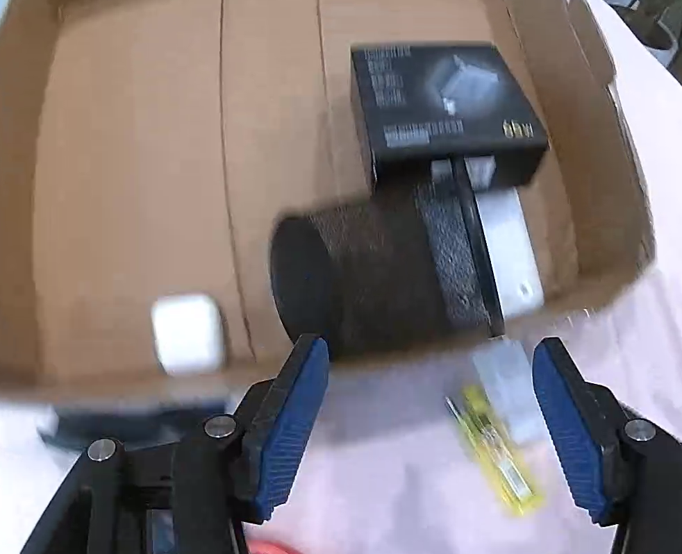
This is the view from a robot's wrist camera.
### Would you say the black charger box at pixel x=448, y=109 or the small white case at pixel x=185, y=331 is farther from the camera?
the small white case

### please estimate depth for the yellow packet at pixel x=501, y=457
23.8 cm

### Please compare the point at x=610, y=450 and the cardboard carton at pixel x=604, y=150 and say which is nearer to the camera.
the point at x=610, y=450

### Depth of the point at x=229, y=327 from the viewer?
25.7 cm

### Is the point at x=354, y=51 more in the foreground than the point at x=231, y=78?
yes

